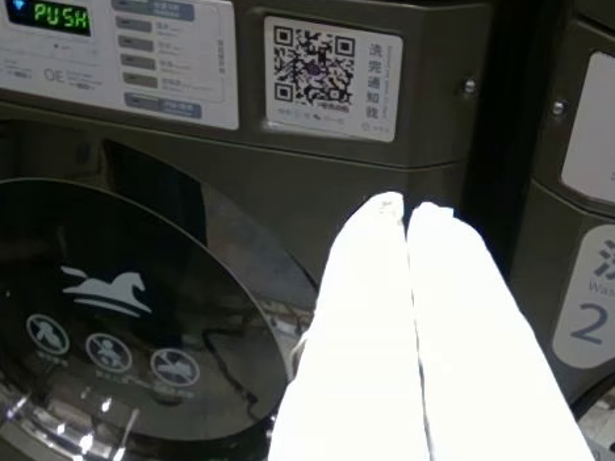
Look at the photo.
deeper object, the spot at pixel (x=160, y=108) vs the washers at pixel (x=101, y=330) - The washers at pixel (x=101, y=330)
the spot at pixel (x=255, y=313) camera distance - 0.814 m
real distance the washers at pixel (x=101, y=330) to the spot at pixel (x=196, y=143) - 0.303 m
